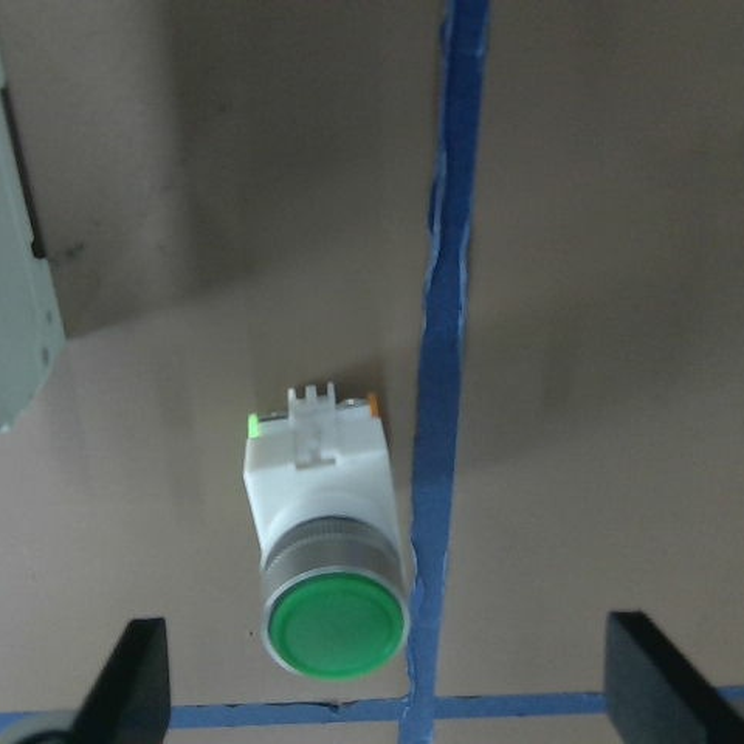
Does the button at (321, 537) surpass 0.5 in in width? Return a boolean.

true

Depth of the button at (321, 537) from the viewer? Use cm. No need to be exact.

13 cm

